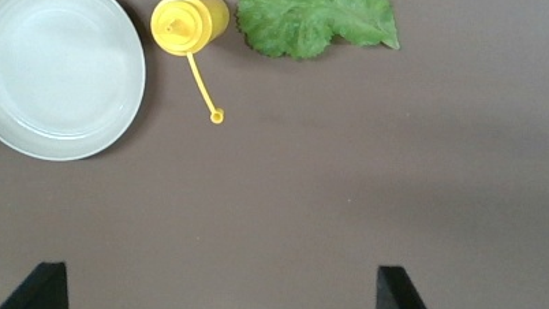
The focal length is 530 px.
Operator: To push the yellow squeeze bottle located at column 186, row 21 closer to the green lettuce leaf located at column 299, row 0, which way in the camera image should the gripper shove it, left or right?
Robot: right
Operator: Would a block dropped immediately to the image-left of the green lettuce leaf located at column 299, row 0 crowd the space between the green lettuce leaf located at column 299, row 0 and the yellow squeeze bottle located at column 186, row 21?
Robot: yes
